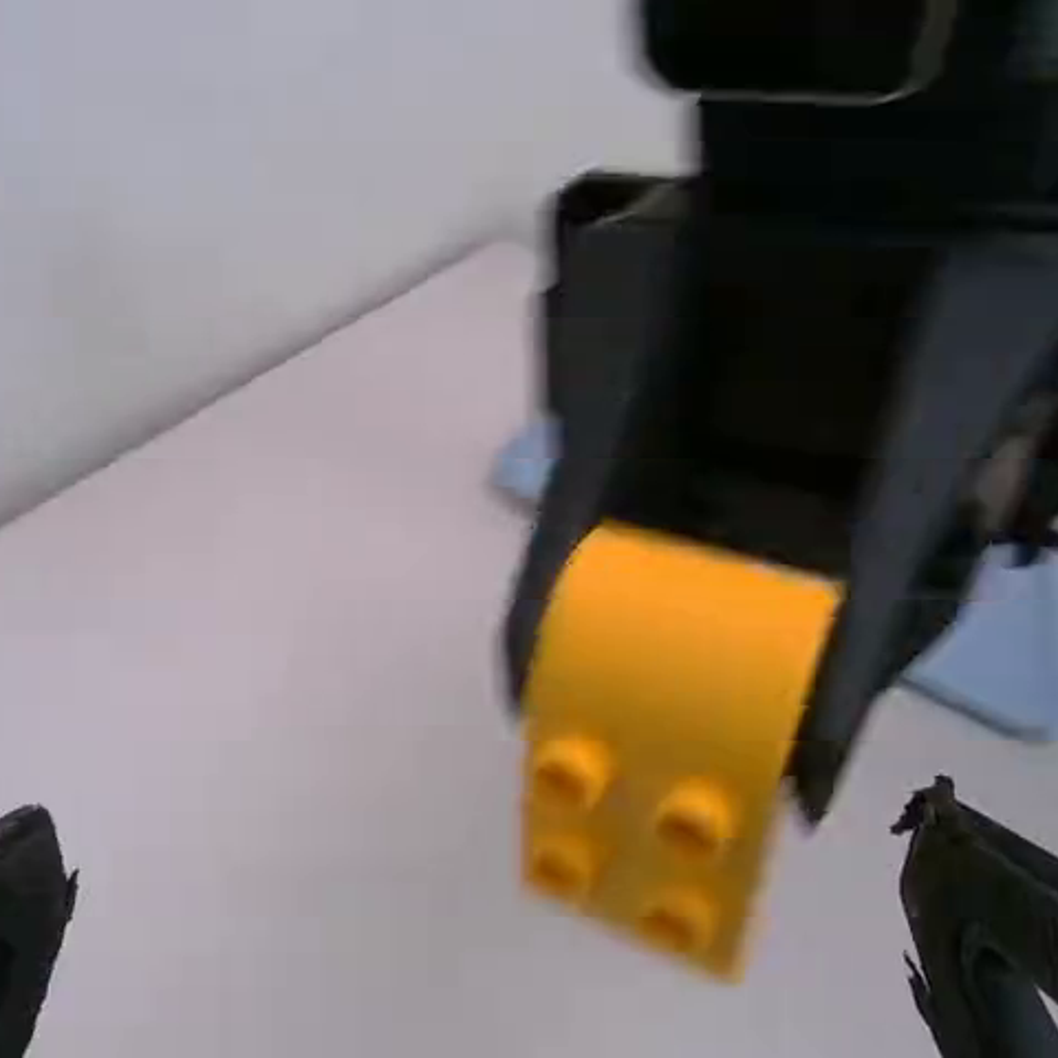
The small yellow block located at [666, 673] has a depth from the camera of 10 centimeters.
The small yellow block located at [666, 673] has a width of 3 centimeters.
